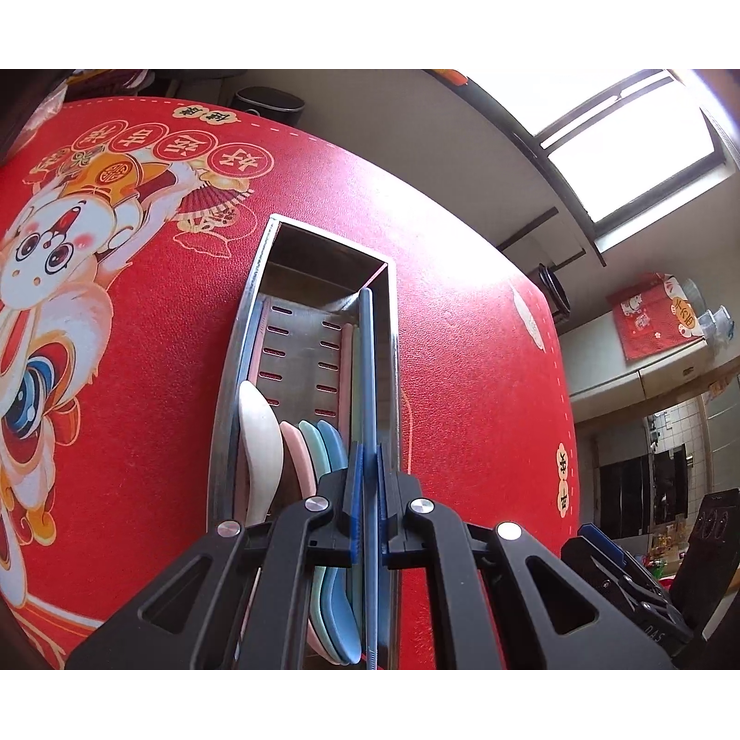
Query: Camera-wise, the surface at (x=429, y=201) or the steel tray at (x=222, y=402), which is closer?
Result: steel tray at (x=222, y=402)
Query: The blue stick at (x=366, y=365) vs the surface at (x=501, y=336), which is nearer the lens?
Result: blue stick at (x=366, y=365)
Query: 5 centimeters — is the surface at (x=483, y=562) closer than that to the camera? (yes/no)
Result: no
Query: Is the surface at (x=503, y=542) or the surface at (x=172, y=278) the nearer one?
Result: surface at (x=503, y=542)
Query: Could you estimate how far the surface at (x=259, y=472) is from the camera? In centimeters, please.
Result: 12.0
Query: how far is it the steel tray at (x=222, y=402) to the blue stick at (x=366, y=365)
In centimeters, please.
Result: 6.9
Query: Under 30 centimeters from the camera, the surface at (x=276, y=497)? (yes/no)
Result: yes
